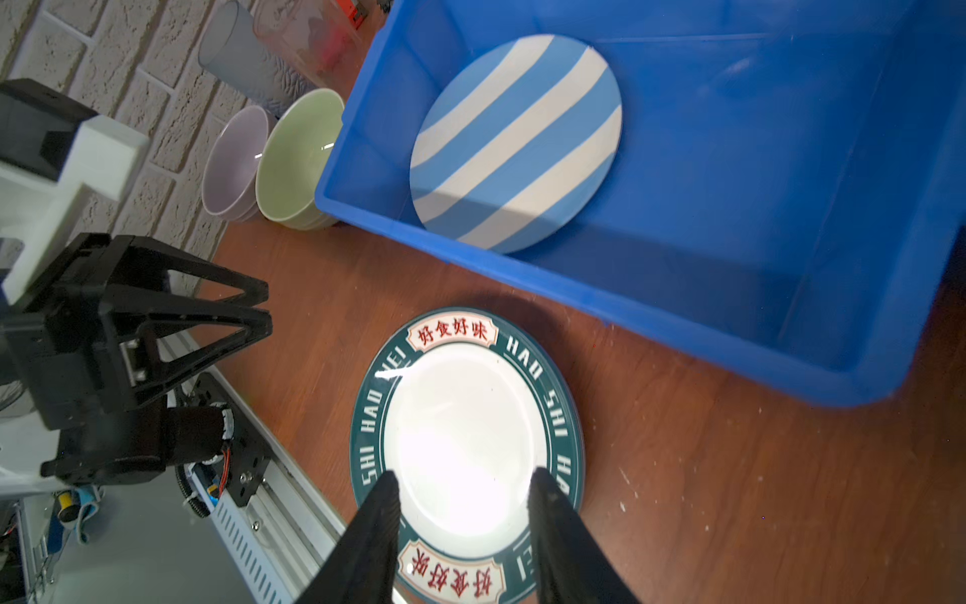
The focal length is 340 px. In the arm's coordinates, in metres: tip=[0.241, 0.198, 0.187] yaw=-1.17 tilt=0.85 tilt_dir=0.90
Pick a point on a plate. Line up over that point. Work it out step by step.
Plate: pixel (466, 418)
Going straight down, the gripper lands at: (571, 428)
Error right in the picture ≈ -0.092 m
Error up in the picture ≈ 0.002 m
Picture right, in the arm's axes = (cos(yaw), sin(yaw)) = (cos(-1.17), sin(-1.17)) = (0.390, -0.921)
Picture up, in the arm's axes = (-sin(yaw), cos(yaw)) = (0.921, 0.390)
Move = error right × picture right + error up × picture up = -0.092 × (0.390, -0.921) + 0.002 × (0.921, 0.390) = (-0.034, 0.086) m
New position = tip + move = (0.241, 0.198) + (-0.034, 0.086) = (0.207, 0.284) m
Length of the move = √((-0.034)² + 0.086²) = 0.092 m
Lined up before moving (within 0.02 m)? 0.092 ≥ 0.02, so no
